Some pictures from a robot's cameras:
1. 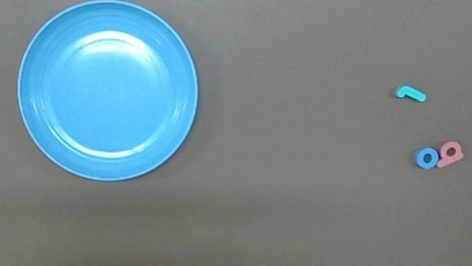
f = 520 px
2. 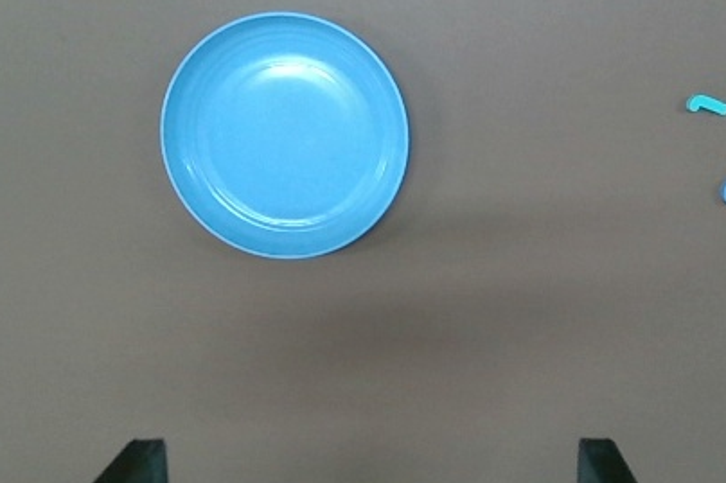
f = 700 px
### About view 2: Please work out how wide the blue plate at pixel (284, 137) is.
19.8 cm

